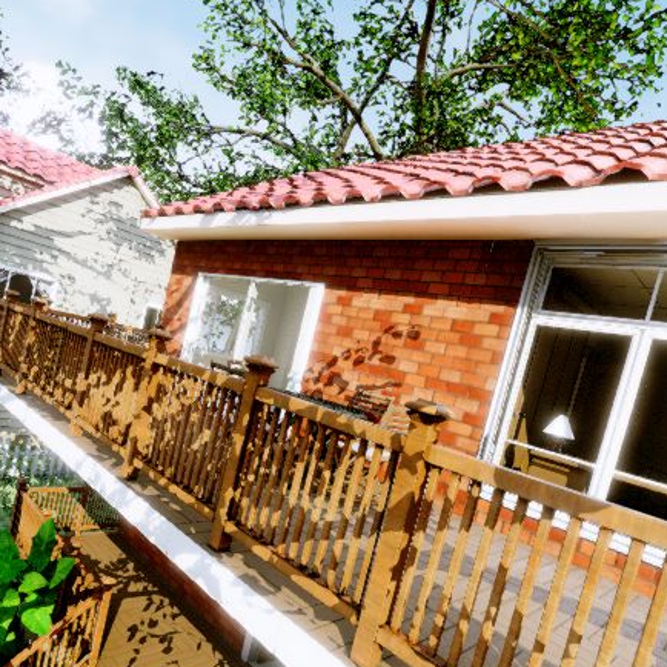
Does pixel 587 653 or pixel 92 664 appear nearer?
pixel 587 653

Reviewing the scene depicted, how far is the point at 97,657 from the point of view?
5.34 m

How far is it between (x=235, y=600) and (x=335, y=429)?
103 cm

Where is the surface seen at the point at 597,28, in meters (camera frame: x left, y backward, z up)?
(-5.64, -12.26, 6.56)

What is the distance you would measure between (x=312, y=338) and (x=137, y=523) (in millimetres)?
3786

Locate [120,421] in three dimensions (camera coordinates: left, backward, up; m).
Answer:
(1.67, -3.62, -0.69)

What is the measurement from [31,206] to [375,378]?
13421 millimetres

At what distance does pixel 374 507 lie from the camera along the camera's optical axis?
14.0 feet

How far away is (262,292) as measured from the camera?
10.7 m

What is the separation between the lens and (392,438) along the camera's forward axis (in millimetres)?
2020

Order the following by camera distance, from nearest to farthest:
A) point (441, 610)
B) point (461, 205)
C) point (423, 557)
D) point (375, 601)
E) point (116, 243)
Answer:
point (441, 610) < point (375, 601) < point (423, 557) < point (461, 205) < point (116, 243)

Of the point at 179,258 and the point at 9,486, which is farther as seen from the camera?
the point at 9,486

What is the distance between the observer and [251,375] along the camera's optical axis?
265 cm

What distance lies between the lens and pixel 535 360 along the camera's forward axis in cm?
542

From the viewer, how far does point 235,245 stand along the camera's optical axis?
7970 millimetres

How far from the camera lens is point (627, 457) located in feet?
24.4

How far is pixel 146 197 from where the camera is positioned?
54.7ft

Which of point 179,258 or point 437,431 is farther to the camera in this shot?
point 179,258

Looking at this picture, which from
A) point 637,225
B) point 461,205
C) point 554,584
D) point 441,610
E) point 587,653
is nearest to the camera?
point 554,584

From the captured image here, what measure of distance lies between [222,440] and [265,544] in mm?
666

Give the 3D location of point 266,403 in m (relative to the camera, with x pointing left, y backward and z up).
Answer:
(0.37, -2.57, -0.38)

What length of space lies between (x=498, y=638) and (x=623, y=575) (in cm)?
130

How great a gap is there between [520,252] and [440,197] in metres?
0.92
